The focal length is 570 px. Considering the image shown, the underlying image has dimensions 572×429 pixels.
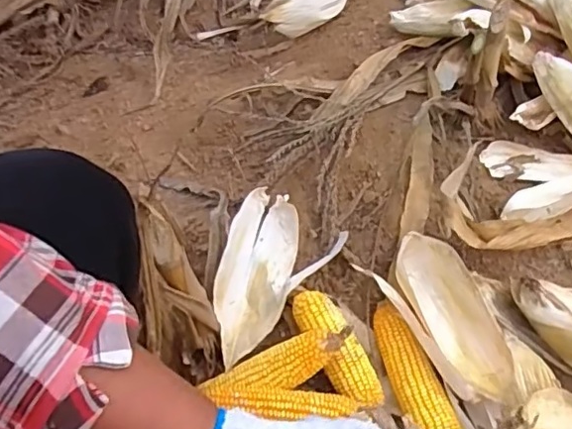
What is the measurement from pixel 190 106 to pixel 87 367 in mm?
661

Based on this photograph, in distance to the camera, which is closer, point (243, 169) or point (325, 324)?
point (325, 324)

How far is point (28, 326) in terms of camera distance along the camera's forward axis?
12.64 inches

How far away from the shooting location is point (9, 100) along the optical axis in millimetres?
1063

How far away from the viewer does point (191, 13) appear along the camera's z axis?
116.0 cm

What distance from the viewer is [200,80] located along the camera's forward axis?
0.977 m

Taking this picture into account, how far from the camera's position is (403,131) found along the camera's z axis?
83.8cm

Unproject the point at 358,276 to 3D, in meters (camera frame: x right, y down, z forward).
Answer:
(0.098, 0.080, 0.766)

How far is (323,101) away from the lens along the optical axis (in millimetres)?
835

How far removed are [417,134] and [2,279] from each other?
1.973ft

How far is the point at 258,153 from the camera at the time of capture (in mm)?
843

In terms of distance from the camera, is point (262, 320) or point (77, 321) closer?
point (77, 321)

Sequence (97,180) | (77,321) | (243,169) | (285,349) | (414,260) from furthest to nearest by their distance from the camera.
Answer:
(243,169)
(414,260)
(285,349)
(97,180)
(77,321)

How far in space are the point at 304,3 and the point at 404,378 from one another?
66.2cm

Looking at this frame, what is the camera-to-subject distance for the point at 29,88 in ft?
3.522

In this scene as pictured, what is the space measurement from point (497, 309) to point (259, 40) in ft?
2.173

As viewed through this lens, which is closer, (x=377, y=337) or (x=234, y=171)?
(x=377, y=337)

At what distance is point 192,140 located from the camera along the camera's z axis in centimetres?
87.6

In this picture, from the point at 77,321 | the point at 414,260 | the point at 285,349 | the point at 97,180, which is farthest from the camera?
the point at 414,260

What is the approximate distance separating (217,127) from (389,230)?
30.4 centimetres

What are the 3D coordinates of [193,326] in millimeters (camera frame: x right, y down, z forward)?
(-100, 122, 677)

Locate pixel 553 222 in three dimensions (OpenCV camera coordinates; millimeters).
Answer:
(376, 12, 771)

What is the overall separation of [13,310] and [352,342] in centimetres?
43.1
